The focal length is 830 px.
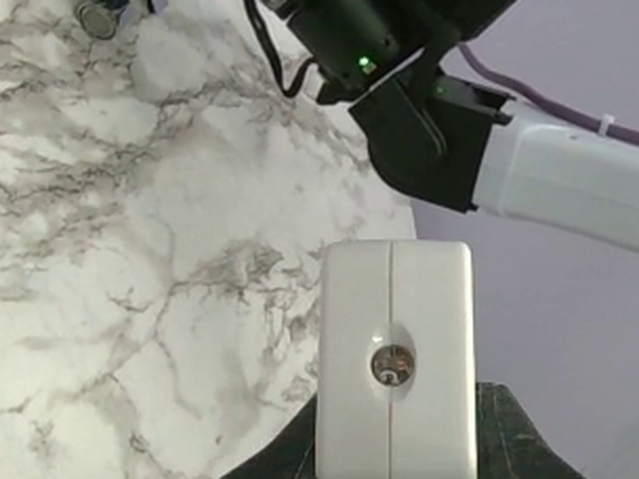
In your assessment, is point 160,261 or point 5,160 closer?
point 5,160

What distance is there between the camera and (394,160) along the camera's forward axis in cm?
43.9

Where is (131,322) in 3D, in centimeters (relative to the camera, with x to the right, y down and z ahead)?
(-9.4, 4.3, 43.9)

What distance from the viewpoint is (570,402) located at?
836mm

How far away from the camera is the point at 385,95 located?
42.7cm

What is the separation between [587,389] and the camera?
2.712ft

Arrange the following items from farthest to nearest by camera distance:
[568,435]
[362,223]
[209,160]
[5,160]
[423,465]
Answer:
[568,435], [362,223], [209,160], [5,160], [423,465]

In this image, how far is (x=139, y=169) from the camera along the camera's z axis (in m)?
0.470

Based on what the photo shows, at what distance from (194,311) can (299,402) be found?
0.126 metres

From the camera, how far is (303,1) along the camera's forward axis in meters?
0.432

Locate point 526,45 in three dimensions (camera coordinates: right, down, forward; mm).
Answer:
(212, -199, 837)

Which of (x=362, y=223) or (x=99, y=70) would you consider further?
(x=362, y=223)

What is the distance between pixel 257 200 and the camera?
0.579m

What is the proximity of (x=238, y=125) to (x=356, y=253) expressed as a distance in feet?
1.571

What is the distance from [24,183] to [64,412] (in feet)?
0.341

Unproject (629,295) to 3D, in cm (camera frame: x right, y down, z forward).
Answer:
(31.5, 5.6, 80.1)

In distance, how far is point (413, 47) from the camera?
440 mm

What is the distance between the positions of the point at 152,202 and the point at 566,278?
0.497 meters

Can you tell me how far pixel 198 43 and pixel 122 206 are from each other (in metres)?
0.148

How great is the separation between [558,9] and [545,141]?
45.7 centimetres

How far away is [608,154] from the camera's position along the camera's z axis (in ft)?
1.360

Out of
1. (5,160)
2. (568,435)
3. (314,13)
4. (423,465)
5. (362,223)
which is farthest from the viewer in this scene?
(568,435)

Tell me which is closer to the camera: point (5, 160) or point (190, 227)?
point (5, 160)
